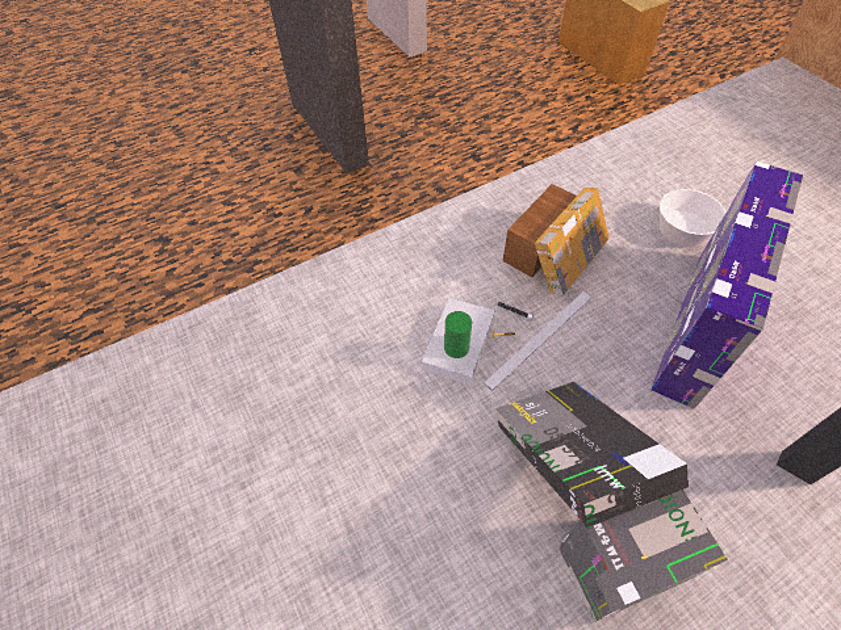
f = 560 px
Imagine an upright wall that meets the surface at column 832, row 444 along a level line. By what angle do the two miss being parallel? about 0°
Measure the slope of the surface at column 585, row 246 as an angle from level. about 62°
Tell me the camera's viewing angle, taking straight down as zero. about 36°
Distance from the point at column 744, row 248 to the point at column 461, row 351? about 0.282 m
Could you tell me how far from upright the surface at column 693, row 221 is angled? about 89°
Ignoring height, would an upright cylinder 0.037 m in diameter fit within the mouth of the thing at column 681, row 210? yes
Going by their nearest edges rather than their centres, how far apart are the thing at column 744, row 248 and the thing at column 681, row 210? about 0.006 m
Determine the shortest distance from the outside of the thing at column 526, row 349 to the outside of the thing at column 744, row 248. about 0.096 m
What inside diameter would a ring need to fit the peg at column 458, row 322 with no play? about 0.028 m
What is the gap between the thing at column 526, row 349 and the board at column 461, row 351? about 0.013 m
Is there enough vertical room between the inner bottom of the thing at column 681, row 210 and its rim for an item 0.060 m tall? no
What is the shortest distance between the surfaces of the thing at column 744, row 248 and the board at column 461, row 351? about 0.181 m
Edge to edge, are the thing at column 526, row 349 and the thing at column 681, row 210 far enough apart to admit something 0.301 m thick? no
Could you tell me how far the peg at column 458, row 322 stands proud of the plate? about 0.048 m
